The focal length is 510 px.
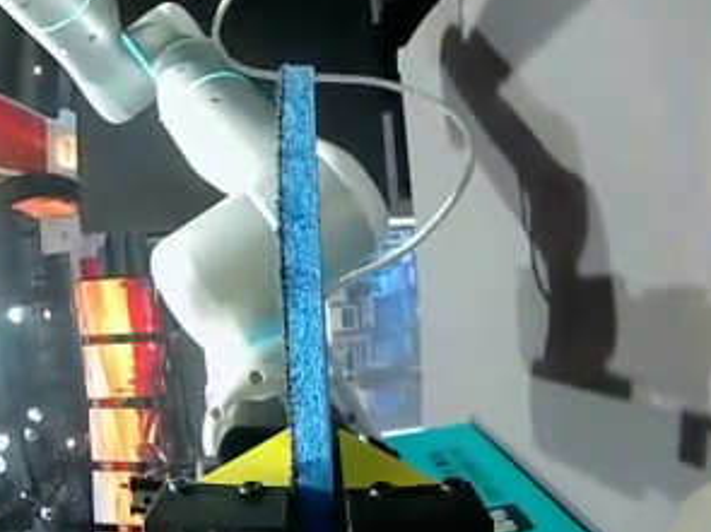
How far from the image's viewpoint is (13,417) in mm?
5023

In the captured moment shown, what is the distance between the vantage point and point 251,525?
81 millimetres

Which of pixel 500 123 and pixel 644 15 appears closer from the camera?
pixel 644 15

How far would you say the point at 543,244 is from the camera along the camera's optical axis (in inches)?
18.82

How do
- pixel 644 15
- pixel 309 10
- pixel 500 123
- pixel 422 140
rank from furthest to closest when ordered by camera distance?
pixel 309 10 > pixel 422 140 > pixel 500 123 > pixel 644 15

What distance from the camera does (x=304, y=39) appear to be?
2206 millimetres

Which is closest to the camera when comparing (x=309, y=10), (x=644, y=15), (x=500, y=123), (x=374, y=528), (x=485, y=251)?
(x=374, y=528)

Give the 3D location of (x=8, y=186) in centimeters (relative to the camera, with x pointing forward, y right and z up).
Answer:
(474.5, -390.1, 86.4)

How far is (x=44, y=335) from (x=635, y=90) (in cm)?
691.0

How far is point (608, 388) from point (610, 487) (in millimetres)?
89

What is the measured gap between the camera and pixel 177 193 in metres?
2.049

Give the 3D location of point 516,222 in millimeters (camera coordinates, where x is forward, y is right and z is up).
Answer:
(530, 174, 46)

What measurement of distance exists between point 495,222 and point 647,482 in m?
0.352

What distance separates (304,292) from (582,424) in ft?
1.341

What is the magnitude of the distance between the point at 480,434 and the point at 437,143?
1.429ft

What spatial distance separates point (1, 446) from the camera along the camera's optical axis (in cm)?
472.2

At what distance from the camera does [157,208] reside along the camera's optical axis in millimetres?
2037

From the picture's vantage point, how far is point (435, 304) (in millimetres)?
849

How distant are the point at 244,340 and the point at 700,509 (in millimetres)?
294

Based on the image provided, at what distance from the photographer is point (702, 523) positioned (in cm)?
11.1

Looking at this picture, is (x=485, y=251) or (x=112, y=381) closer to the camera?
(x=485, y=251)

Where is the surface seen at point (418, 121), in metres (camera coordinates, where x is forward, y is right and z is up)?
(0.853, 0.109, 0.249)

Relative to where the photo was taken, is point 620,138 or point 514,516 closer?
point 620,138
